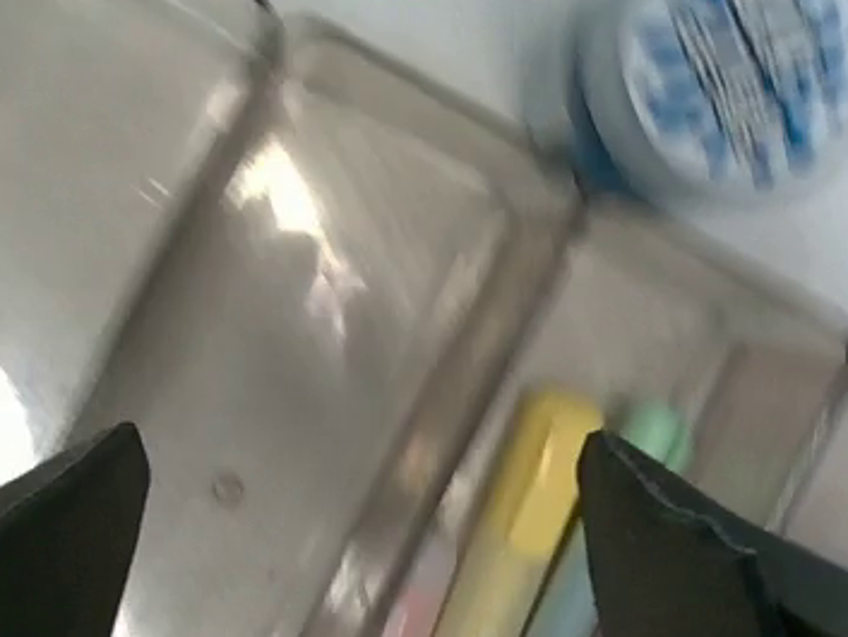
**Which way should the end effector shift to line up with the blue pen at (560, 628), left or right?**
Right

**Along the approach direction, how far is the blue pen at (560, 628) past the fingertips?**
3.7 centimeters

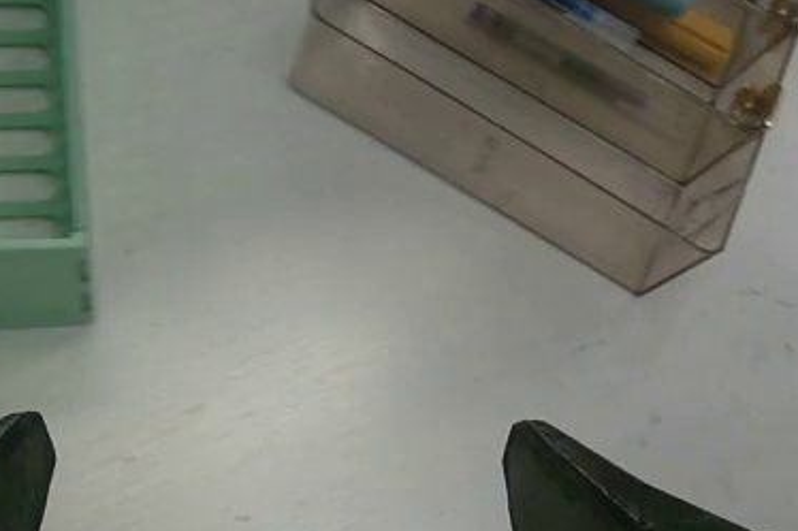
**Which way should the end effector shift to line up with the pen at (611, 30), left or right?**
Right

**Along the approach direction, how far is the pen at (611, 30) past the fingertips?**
38.3 centimeters

